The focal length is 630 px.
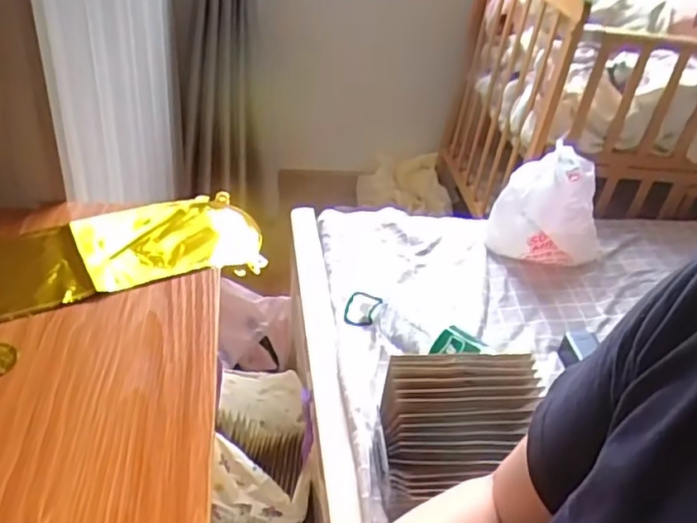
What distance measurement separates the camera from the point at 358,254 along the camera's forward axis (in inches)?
48.82

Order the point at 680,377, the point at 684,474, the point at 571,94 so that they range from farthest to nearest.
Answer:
the point at 571,94 → the point at 680,377 → the point at 684,474

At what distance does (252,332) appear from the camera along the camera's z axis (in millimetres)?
1501

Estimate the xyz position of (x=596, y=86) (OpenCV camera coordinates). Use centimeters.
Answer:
(50.7, -35.7, 128.8)

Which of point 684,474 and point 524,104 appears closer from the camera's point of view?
point 684,474

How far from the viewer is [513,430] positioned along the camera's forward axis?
75.1 centimetres

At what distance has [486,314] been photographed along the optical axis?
1.134 m

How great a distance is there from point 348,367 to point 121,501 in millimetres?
589

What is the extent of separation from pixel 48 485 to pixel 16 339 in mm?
152

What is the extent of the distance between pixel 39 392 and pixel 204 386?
12.0 cm

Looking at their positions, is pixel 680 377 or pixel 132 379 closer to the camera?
pixel 680 377

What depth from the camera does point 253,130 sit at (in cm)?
216.6

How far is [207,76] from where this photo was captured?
6.210 ft

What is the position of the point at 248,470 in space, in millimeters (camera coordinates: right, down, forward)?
(-163, 340, 1027)

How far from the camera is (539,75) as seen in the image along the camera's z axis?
1.390 metres

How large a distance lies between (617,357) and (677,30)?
1.332 metres

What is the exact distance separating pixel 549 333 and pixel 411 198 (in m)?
1.137

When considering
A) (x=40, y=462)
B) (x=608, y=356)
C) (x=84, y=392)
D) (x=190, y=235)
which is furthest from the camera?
(x=190, y=235)

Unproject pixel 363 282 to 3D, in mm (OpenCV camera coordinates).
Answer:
(28, 39, 1178)

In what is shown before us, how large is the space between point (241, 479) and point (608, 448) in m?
0.856

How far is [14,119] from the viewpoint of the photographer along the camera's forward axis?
2.087 ft

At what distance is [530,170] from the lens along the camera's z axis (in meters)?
1.178
